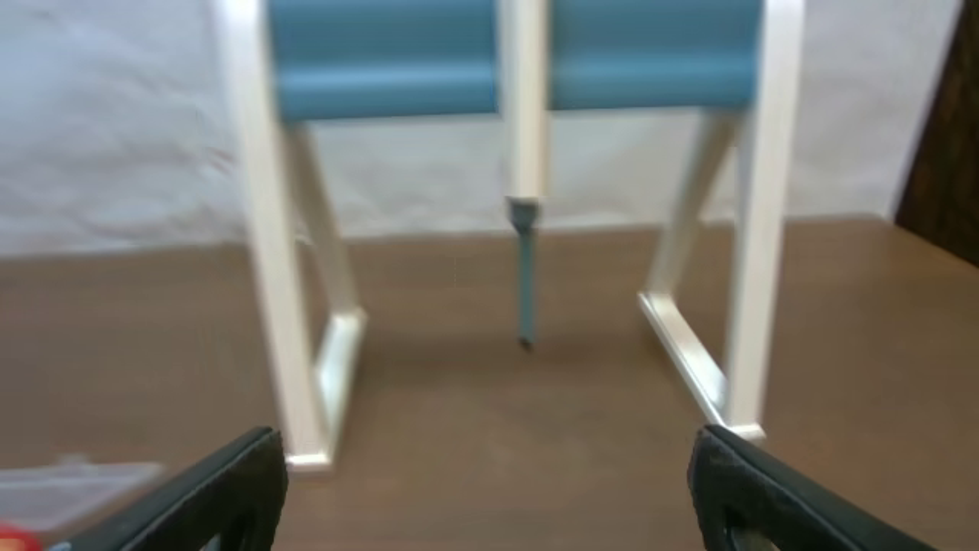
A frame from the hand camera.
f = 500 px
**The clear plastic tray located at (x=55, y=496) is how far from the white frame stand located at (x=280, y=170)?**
10.0 inches

